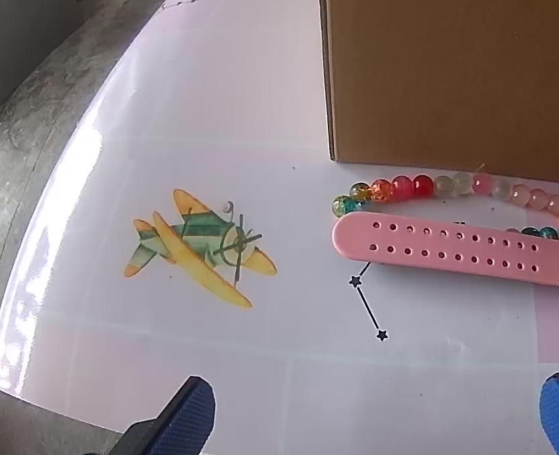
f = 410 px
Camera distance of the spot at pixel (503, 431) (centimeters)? 12.0
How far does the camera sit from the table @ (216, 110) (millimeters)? 218
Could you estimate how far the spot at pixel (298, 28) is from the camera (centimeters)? 24.5
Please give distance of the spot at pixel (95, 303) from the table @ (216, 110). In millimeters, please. 116
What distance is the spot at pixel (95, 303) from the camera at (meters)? 0.173
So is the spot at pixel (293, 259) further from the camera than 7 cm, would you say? yep
